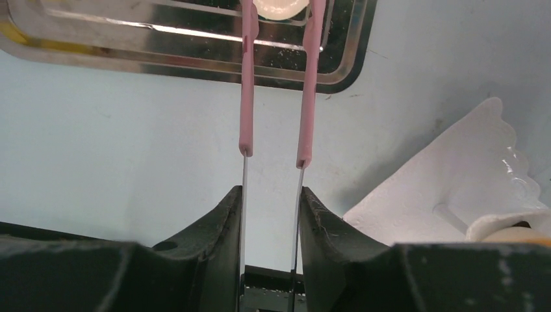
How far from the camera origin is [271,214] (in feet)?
1.190

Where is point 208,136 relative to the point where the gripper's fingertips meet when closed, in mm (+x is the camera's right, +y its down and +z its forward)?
(-74, -40, 162)

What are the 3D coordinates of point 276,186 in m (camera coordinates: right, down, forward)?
(-0.001, 0.037, 0.349)

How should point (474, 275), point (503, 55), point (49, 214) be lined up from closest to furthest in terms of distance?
point (474, 275)
point (49, 214)
point (503, 55)

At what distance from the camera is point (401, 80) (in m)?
0.325

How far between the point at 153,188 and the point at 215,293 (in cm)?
28.5

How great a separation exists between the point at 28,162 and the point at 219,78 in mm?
220

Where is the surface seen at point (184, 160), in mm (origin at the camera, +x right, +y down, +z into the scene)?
(-105, 5, 317)

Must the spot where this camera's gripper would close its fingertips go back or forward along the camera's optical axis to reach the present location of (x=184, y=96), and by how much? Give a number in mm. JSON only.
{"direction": "forward", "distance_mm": 142}

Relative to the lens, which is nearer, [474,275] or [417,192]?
[474,275]

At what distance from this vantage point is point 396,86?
0.327 metres

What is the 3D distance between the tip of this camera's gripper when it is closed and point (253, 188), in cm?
19.8

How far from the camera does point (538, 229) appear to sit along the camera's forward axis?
250 millimetres

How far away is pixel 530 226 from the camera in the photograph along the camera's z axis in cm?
25.0

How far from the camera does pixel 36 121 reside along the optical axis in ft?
0.905

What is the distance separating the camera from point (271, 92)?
0.305 meters

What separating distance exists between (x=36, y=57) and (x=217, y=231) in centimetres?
27.9

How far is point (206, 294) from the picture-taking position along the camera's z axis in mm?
62

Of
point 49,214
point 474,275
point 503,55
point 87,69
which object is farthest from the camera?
point 503,55

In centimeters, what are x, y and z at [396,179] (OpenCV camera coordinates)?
(15.9, 3.0, 37.1)

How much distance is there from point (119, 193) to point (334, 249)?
31.9 cm

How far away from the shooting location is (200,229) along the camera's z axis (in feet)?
0.282

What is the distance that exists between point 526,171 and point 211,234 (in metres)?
0.510

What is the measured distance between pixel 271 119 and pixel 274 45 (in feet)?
0.255

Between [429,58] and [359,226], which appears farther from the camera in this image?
[359,226]

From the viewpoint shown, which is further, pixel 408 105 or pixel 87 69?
pixel 408 105

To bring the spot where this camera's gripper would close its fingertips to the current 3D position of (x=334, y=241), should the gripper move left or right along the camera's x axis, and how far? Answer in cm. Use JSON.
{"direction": "right", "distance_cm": 1.8}
